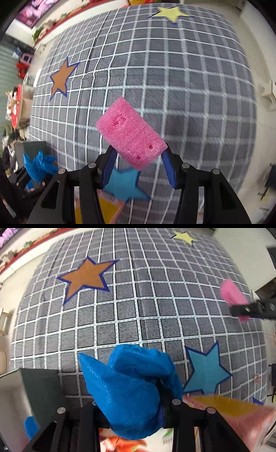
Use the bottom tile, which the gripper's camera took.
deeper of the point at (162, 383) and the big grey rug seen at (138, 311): The big grey rug seen at (138, 311)
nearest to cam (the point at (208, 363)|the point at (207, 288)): The point at (208, 363)
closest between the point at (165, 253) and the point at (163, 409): The point at (163, 409)
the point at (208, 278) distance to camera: 25.5 cm
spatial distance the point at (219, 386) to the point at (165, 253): 36.4 cm
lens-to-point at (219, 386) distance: 19.7 cm
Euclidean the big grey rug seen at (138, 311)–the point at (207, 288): 19.3 cm
